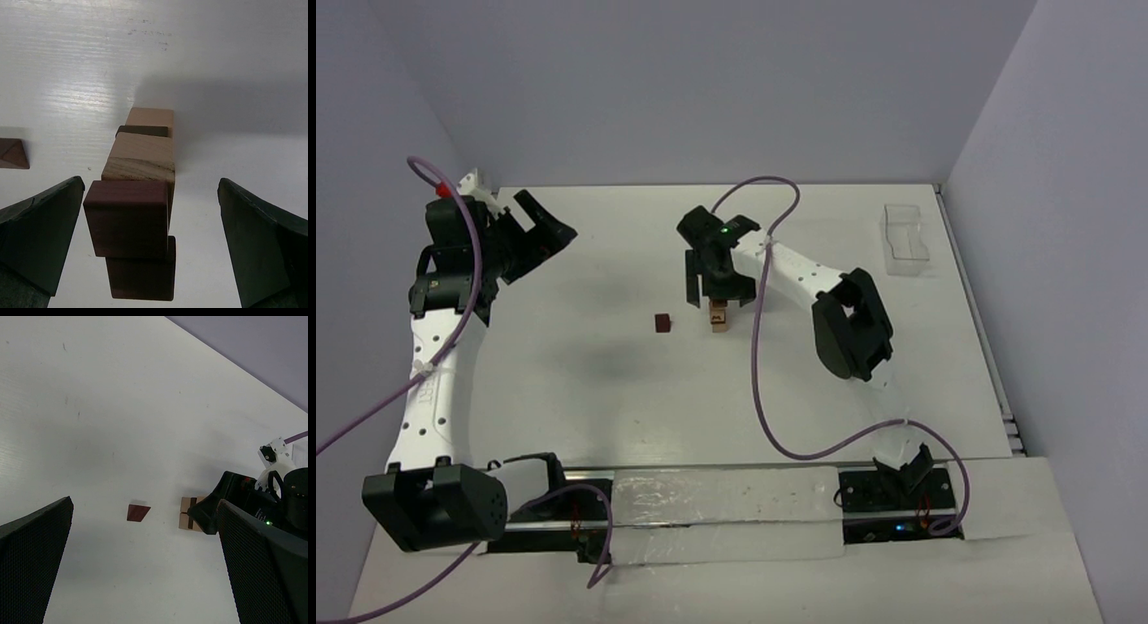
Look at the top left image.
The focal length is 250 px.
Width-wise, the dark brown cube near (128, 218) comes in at 3.0 cm.
